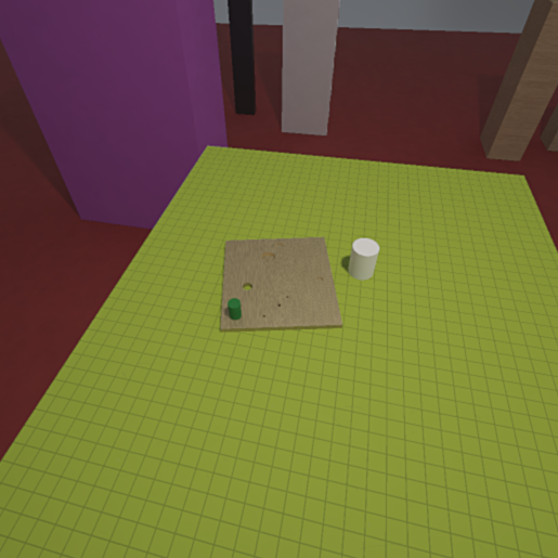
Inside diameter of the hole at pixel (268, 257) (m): 0.026
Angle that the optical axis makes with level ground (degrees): 48
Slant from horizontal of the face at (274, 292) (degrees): 0
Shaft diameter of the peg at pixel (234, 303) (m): 0.020
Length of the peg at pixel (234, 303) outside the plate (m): 0.030
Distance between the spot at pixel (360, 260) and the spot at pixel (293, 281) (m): 0.116
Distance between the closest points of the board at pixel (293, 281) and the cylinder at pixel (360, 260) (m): 0.032
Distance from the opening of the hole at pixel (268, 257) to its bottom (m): 0.007
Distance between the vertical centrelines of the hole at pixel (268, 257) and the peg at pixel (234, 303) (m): 0.139
